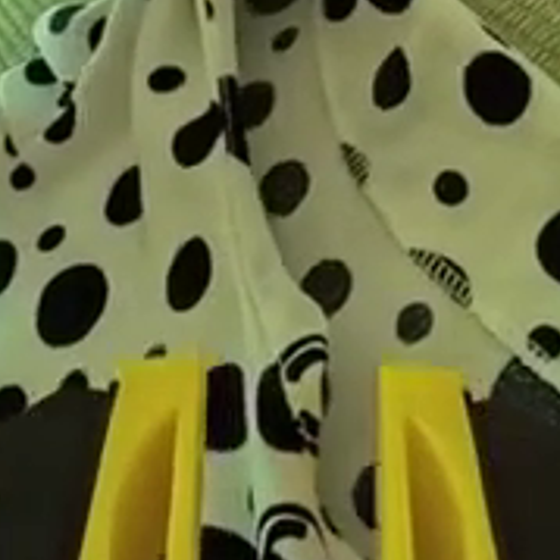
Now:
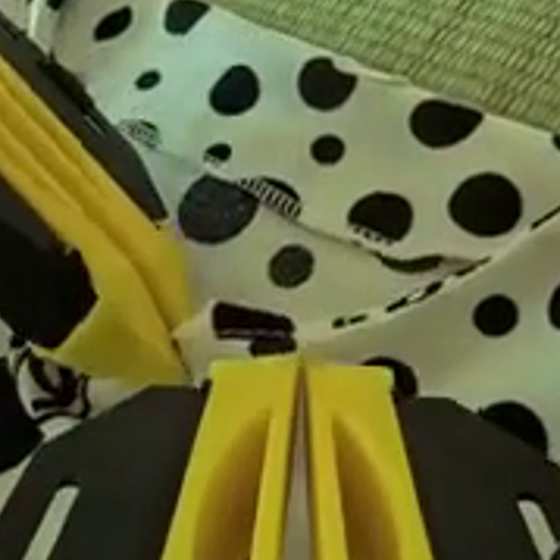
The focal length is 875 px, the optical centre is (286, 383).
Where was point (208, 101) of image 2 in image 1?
[546, 242]
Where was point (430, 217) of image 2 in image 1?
out of view
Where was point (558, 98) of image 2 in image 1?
out of view
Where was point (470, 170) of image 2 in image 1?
out of view
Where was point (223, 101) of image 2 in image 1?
out of view
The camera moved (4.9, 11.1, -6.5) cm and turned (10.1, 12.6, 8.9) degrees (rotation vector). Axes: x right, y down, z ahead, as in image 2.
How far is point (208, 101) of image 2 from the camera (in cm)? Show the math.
Match in image 1: (546, 242)
Lens distortion: too large to triangulate
Estimated depth ≈ 34.4 cm
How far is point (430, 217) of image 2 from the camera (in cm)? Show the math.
Match in image 1: out of view, so can't triangulate
Estimated depth ≈ 28.1 cm
